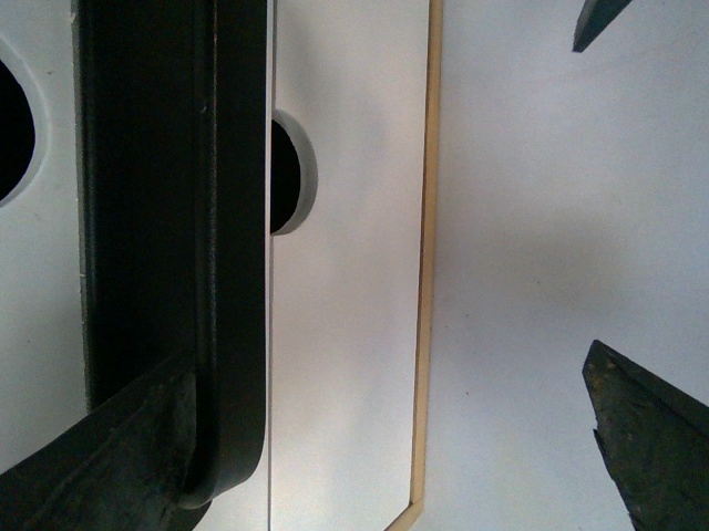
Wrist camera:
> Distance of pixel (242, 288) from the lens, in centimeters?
8.5 cm.
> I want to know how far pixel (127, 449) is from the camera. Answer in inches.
2.8 in.
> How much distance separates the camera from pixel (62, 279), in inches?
3.5 in.
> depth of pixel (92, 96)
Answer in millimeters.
89 mm.
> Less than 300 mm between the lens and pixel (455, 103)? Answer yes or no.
Yes.
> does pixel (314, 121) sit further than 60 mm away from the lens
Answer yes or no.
Yes.
